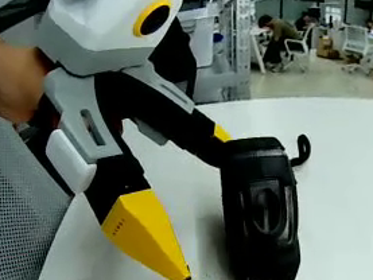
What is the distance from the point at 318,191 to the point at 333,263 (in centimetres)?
9.2

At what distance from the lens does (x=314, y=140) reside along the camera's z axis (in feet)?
1.161

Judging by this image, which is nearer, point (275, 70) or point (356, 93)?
point (356, 93)

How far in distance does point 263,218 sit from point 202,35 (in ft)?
3.328

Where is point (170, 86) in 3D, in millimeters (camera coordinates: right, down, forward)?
(-15, -43, 232)

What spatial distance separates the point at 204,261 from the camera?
0.199 metres

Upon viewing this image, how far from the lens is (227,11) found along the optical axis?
4.316ft

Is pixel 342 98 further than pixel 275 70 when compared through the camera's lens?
No

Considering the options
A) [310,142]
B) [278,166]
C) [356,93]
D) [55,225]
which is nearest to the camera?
[278,166]

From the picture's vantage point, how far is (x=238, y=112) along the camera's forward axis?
0.486 metres

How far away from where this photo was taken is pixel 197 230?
233 mm

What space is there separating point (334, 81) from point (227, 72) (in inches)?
114.49

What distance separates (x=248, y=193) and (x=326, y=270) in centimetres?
8.9

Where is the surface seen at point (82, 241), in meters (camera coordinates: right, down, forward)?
(-0.104, 0.088, 0.250)

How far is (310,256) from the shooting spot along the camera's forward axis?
0.596 feet

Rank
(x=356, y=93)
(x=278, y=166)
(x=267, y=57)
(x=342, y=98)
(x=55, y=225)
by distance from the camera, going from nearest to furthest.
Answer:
(x=278, y=166)
(x=55, y=225)
(x=342, y=98)
(x=356, y=93)
(x=267, y=57)

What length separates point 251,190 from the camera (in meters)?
0.153

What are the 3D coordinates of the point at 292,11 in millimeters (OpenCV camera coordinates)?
(1812, -2632, 4955)

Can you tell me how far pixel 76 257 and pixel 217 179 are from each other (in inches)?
6.53

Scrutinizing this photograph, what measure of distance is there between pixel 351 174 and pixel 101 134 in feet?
0.851

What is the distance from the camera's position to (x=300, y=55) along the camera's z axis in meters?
3.473

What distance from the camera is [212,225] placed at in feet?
0.772

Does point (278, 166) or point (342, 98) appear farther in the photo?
point (342, 98)
